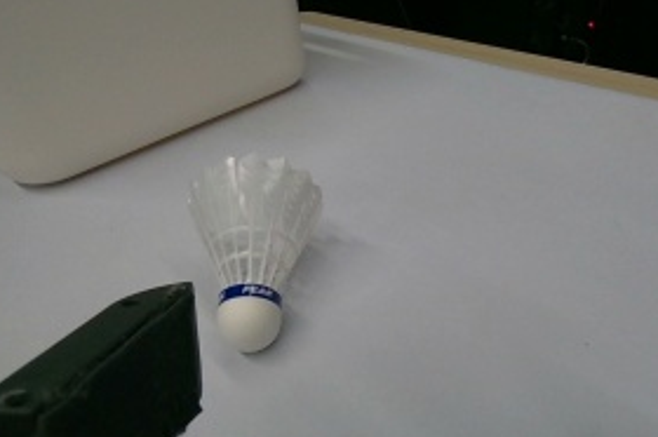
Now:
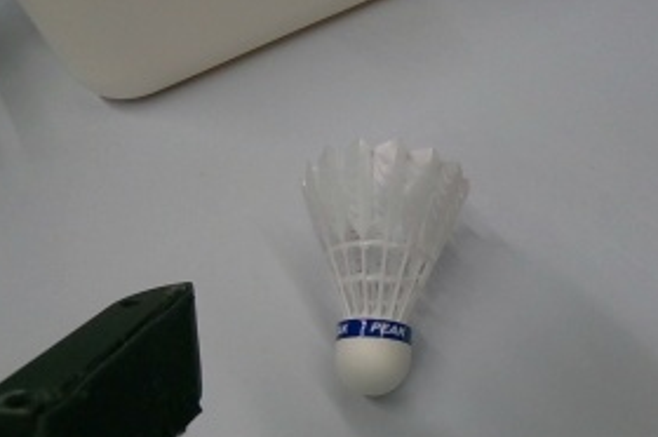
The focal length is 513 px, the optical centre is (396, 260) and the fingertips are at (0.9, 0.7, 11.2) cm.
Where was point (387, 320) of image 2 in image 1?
[256, 284]
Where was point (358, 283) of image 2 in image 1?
[232, 260]
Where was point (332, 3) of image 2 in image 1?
[226, 102]
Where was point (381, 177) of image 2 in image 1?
[244, 179]
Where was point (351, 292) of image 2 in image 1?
[227, 269]
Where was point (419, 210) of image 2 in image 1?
[277, 203]
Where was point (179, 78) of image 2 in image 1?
[92, 165]
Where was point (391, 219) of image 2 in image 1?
[254, 210]
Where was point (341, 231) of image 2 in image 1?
[216, 225]
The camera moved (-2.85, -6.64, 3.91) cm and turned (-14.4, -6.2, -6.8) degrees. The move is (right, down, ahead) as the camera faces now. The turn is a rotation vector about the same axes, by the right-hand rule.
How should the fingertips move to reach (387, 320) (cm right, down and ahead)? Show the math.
In image 1: (256, 284)
Lens distortion: small
With the camera's turn undone = (256, 284) rotated by (14.4, 6.2, 6.8) degrees = (318, 141)
Parallax in y = 141 - 320 = -179 px
Pixels from centre = 141 - 260 = -119 px
Depth = (focal length × move down - pixels from centre × move ahead) / parallax = (513 × (-6.64) - (-119) × 3.91) / (-179) = (-3406.32 - (-465.29)) / (-179) = -2941.03 / (-179) = 16.4 cm
Right of the camera = (x - centre x) × depth / focal length = (387 - 396) × 16.4 / 513 = -0.3 cm
Down from the camera = (y - centre y) × depth / focal length = (320 - 260) × 16.4 / 513 = 1.9 cm
Offset = (right, down, depth) - fingertips = (-0.3, 1.9, 16.4) - (0.9, 0.7, 11.2) = (-1.2, 1.2, 5.2) cm
Would the fingertips close on that exact spot? no
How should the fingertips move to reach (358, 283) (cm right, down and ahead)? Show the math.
In image 1: (232, 260)
Lens distortion: small
With the camera's turn undone = (232, 260) rotated by (14.4, 6.2, 6.8) degrees = (296, 114)
Parallax in y = 114 - 283 = -169 px
Pixels from centre = 114 - 260 = -146 px
Depth = (focal length × move down - pixels from centre × move ahead) / parallax = (513 × (-6.64) - (-146) × 3.91) / (-169) = (-3406.32 - (-570.86)) / (-169) = -2835.46 / (-169) = 16.8 cm
Right of the camera = (x - centre x) × depth / focal length = (358 - 396) × 16.8 / 513 = -1.2 cm
Down from the camera = (y - centre y) × depth / focal length = (283 - 260) × 16.8 / 513 = 0.8 cm
Offset = (right, down, depth) - fingertips = (-1.2, 0.8, 16.8) - (0.9, 0.7, 11.2) = (-2.1, 0.1, 5.6) cm
Would the fingertips close on that exact spot? no
